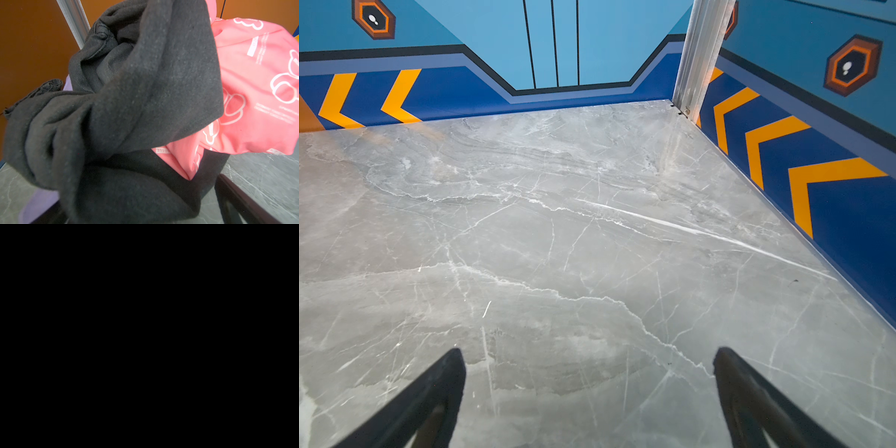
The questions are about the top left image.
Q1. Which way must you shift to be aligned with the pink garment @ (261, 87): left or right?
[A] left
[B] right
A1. B

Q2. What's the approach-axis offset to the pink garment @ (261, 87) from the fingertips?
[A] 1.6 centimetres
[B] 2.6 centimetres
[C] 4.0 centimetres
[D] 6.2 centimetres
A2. C

